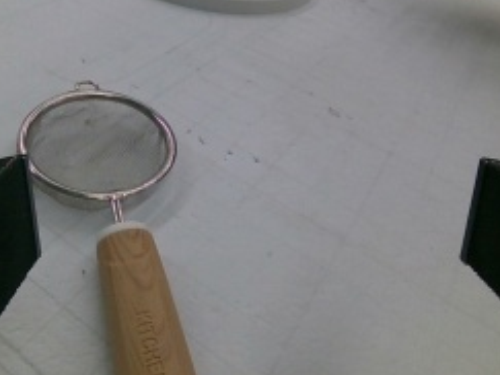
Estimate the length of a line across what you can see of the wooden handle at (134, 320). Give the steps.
Actual span ≈ 2.1 cm
Opposite edges: (109, 328), (175, 309)
Span in pixels = √((175 − 109)² + (328 − 309)²) = 69 px
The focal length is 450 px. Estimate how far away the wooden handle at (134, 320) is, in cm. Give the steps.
Depth = focal length × actual span / span in pixels = 450 × 2.1 / 69 = 13.7 cm
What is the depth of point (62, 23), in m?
0.305
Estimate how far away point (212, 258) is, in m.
0.184
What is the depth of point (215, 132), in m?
0.245
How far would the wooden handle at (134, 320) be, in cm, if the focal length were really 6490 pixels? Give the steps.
Depth = focal length × actual span / span in pixels = 6490 × 2.1 / 69 = 197.5 cm
